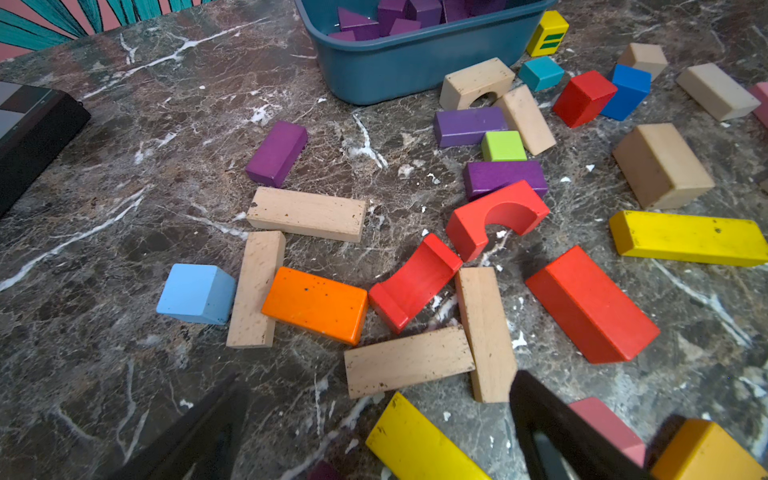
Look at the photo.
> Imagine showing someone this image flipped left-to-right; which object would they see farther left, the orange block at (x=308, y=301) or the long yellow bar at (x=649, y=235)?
The long yellow bar.
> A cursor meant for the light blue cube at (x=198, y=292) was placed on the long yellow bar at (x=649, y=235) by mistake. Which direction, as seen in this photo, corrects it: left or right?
Left.
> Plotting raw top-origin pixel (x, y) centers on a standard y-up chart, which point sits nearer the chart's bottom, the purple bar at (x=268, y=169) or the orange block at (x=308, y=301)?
The purple bar.
